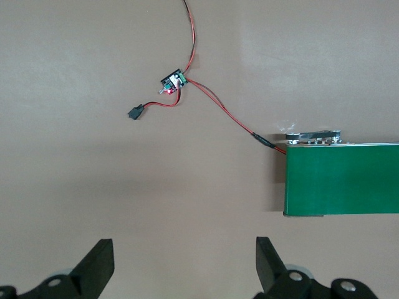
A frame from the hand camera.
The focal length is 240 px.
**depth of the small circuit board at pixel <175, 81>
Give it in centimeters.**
51.8cm.

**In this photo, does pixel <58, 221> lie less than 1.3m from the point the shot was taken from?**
Yep.

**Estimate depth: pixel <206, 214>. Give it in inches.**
23.3in.

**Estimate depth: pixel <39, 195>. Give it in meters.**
0.592m.

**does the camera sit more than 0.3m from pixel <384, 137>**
Yep.

